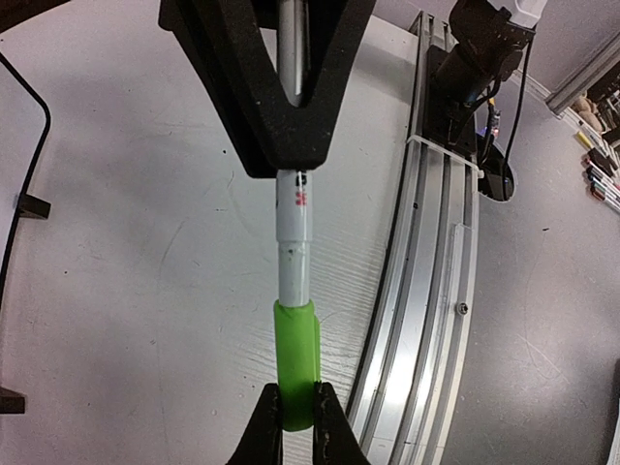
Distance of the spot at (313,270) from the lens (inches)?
10.3

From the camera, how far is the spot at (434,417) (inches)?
8.7

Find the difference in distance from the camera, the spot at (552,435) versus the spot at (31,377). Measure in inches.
2.5

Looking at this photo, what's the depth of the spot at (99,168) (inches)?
9.9

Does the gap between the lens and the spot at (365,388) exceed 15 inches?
No

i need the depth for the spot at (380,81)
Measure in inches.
14.9

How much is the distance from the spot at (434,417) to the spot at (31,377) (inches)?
12.5

